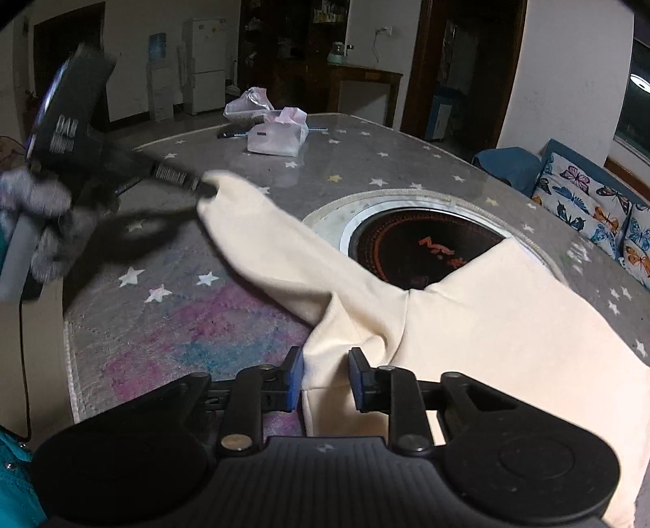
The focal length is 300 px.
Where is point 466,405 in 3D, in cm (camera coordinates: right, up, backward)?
(3.7, -3.3, -6.8)

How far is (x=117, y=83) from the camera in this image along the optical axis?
101.08 inches

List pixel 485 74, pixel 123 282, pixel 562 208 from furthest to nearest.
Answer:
pixel 485 74
pixel 562 208
pixel 123 282

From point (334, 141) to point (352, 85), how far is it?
2525mm

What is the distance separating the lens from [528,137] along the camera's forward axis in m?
1.55

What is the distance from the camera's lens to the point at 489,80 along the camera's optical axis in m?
2.64

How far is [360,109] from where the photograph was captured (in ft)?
8.36

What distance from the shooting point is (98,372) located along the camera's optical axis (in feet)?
0.49

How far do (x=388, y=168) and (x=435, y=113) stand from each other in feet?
10.30

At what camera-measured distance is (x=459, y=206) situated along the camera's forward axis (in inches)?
14.73

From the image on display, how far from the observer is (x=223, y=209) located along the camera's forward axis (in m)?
0.25

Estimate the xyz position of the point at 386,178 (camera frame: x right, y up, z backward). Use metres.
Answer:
(0.086, 0.144, -0.404)

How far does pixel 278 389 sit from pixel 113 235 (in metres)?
0.28

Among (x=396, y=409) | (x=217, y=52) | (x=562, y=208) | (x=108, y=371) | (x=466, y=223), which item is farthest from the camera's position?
(x=217, y=52)

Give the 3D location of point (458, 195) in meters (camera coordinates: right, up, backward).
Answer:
(0.195, 0.125, -0.401)

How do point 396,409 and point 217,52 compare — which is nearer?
point 396,409

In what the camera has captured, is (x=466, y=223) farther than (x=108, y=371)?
Yes

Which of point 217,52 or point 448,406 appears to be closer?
point 448,406

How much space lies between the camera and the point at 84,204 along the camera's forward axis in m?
0.16

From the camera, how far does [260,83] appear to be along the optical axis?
334.3cm

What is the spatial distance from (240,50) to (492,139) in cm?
372.2

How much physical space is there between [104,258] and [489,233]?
430 millimetres

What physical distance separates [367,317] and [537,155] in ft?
7.10
